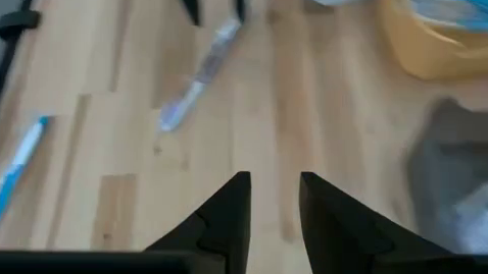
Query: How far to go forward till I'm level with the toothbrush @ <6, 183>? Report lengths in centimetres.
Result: 19.4 centimetres
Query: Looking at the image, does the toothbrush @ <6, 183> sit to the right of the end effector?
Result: No
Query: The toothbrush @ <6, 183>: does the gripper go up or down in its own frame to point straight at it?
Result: Down
